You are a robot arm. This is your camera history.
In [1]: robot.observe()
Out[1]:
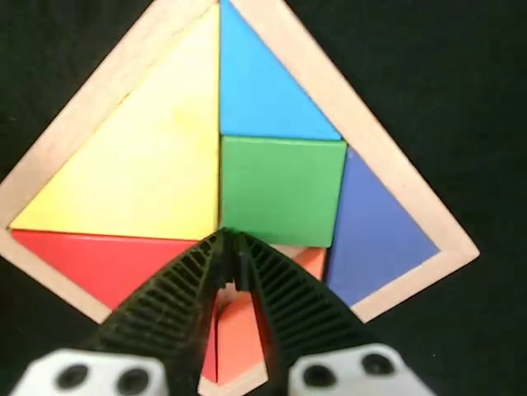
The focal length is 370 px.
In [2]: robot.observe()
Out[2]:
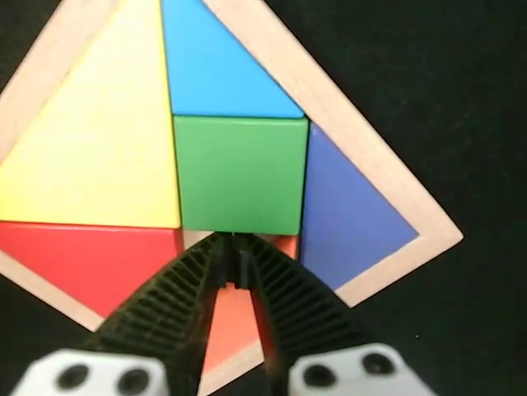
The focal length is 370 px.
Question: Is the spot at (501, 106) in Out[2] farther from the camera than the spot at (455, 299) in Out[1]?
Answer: no

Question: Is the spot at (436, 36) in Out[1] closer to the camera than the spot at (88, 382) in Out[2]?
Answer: no

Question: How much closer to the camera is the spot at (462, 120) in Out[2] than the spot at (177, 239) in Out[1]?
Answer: 1.0 inches

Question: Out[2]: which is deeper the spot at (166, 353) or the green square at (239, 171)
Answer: the green square at (239, 171)

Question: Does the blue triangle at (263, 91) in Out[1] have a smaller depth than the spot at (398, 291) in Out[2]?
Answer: yes

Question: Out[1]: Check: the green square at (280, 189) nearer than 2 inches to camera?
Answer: no

